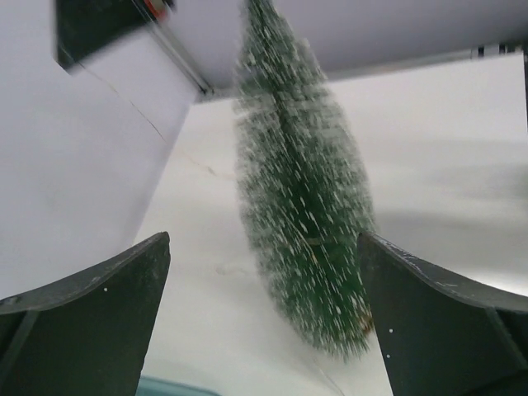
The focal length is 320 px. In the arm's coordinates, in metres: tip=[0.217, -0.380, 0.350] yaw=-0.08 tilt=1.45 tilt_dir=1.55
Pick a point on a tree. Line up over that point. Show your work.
Tree: at (305, 195)
Spot straight below the gripper: (386, 340)
Error right in the image ≈ 0.001 m
Error up in the image ≈ 0.058 m
Image right, in the arm's axes = (cos(yaw), sin(yaw)) = (cos(-0.08), sin(-0.08)) = (0.997, -0.080)
Image up, in the arm's axes = (-sin(yaw), cos(yaw)) = (0.080, 0.997)
Move = error right · image right + error up · image up = 0.001 · (0.997, -0.080) + 0.058 · (0.080, 0.997) = (0.006, 0.058) m
Target = tip + move = (0.217, -0.380) + (0.006, 0.058) = (0.223, -0.322) m
Distance to move = √(0.006² + 0.058²) = 0.058 m
Lined up to begin with (within 0.02 m)? 0.058 ≥ 0.02, so no
